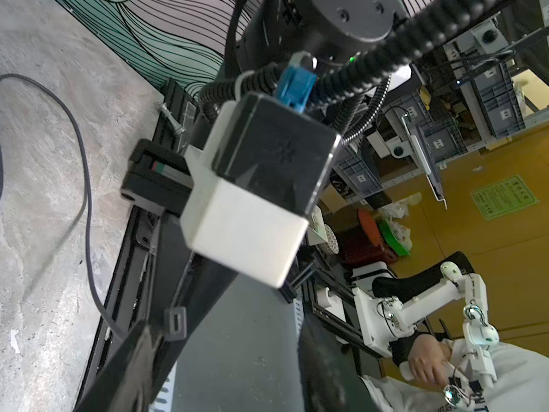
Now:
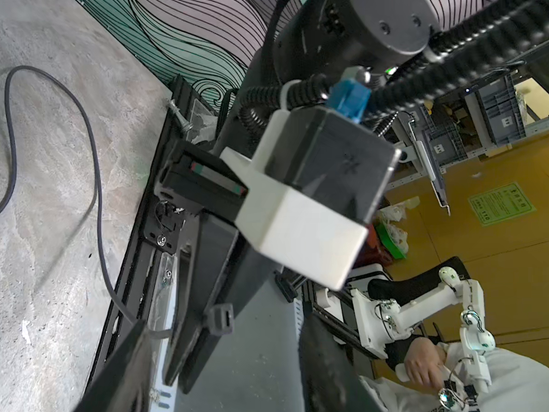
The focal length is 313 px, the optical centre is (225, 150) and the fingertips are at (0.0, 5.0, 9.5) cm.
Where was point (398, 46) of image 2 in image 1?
[358, 33]
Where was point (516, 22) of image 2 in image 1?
out of view
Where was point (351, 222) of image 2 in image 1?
[290, 213]
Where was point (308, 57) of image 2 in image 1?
[271, 50]
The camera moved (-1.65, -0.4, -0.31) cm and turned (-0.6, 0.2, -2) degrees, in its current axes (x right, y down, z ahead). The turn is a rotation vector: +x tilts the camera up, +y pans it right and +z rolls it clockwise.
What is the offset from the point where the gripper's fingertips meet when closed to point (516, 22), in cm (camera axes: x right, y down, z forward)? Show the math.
Match in image 1: out of view, so can't triangulate
Depth ~ 8.1 cm
Right of the camera ~ 7.6 cm
Down from the camera ~ -3.1 cm
From the fingertips = (right, down, depth) - fingertips = (7.6, -3.1, 8.1) - (0.0, 5.0, 9.5) = (7.6, -8.1, -1.4) cm
Is that point where the fingertips would close? no
